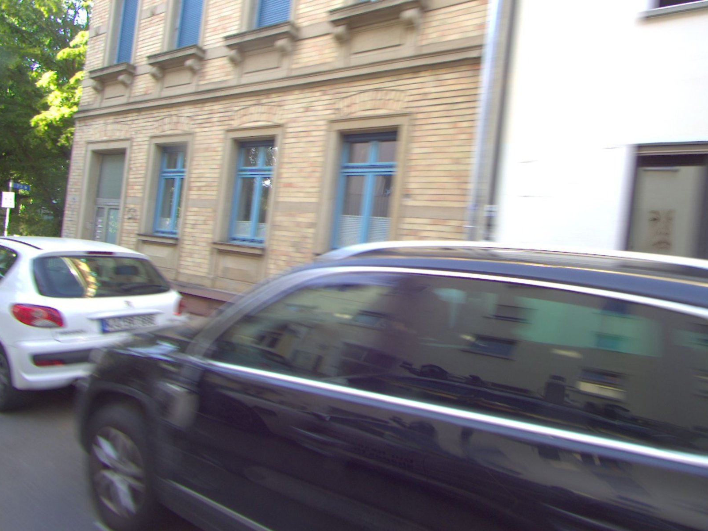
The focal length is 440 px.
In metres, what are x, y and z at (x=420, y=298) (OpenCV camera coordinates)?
(0.24, 0.12, 1.57)

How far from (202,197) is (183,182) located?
2.09m

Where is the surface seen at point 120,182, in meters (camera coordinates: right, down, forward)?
(-5.24, -1.79, 10.27)

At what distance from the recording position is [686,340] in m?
1.17

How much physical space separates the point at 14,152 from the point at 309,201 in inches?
673

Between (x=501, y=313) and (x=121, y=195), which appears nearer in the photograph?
(x=501, y=313)

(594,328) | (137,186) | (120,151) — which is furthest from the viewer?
(120,151)

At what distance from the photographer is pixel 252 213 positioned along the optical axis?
781 centimetres

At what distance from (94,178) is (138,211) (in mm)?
2354

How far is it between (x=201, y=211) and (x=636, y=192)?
22.9 feet

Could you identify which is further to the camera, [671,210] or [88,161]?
[88,161]

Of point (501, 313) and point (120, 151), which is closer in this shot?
point (501, 313)

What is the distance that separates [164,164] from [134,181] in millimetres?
784

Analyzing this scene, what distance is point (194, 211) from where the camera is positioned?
8.40 m

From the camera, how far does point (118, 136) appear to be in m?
10.0

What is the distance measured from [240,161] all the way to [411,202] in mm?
3785

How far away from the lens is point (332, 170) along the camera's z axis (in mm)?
6627

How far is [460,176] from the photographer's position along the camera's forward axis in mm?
5446

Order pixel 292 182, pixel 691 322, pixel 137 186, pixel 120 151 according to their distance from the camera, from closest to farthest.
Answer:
pixel 691 322 → pixel 292 182 → pixel 137 186 → pixel 120 151

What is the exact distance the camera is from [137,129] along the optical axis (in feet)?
31.7

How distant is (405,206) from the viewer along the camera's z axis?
582 centimetres

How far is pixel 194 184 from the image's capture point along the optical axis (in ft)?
27.8

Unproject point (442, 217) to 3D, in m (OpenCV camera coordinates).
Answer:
(1.13, -0.59, 5.51)
